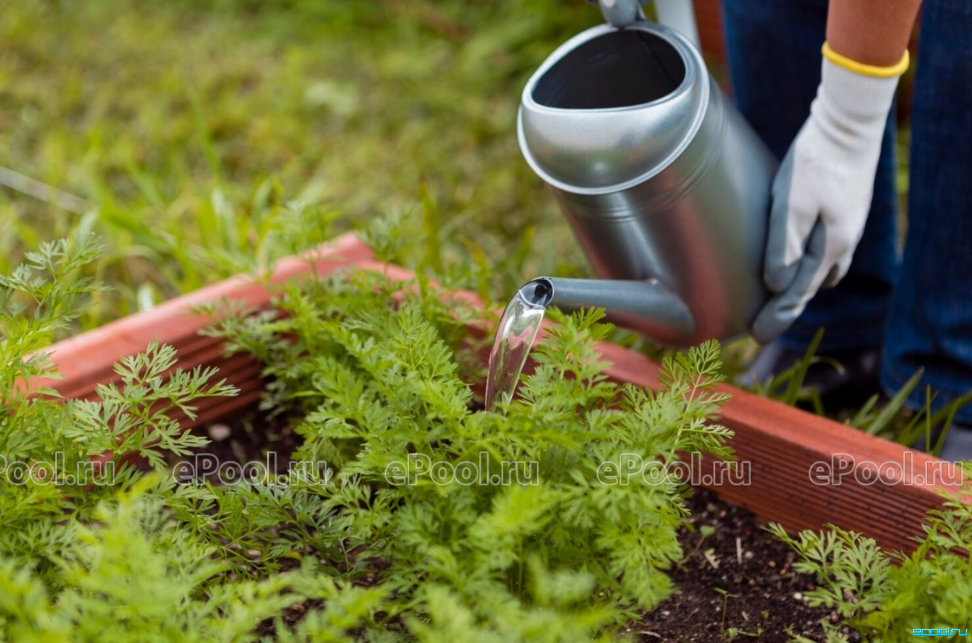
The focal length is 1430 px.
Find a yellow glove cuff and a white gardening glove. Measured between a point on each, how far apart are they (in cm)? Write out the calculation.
Yellow glove cuff: pixel (866, 67), depth ~ 111.4 cm
White gardening glove: pixel (824, 187), depth ~ 116.4 cm
Gap across the image ~ 9.2 cm
Depth gap = 116.4 - 111.4 = 5.0 cm
Total distance = sqrt(gap across the image**2 + depth gap**2) = sqrt(9.2**2 + 5.0**2) = 10.5 cm
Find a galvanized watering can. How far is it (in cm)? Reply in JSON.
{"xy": [652, 183], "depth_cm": 108.7}
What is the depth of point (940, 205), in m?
1.218
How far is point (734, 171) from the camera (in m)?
1.138
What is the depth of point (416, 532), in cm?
92.2
